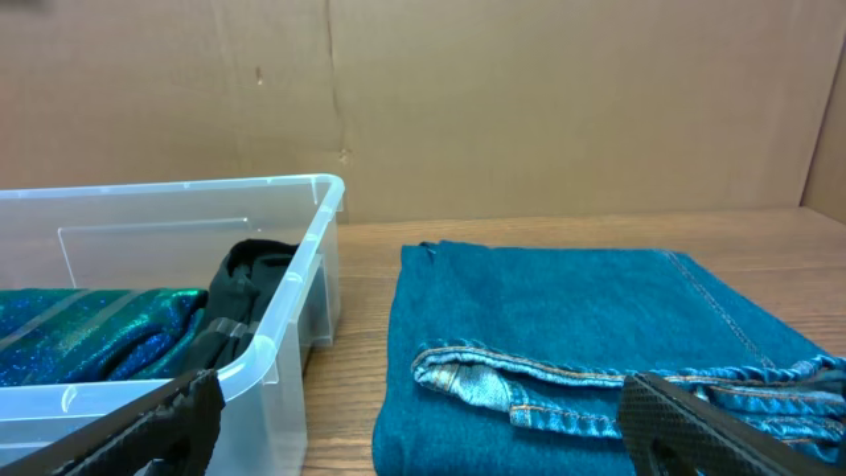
Tell me how much farther the gripper must advance to line up with the black garment @ <245, 283>. Reply in plain English.

Looks like 7.5 in.

Along the tool's pointing axis, how far past the tip is the container @ <122, 237>? Reply in plain English.

I'd say 12.2 in.

Does the container @ <122, 237> lie on the left-hand or right-hand side of the gripper? Reply in plain English.

I'm going with left.

How far is the blue garment @ <524, 329> beyond where the jaws currently end, along the gripper axis? Reply in plain English.

About 7.7 in along the axis.

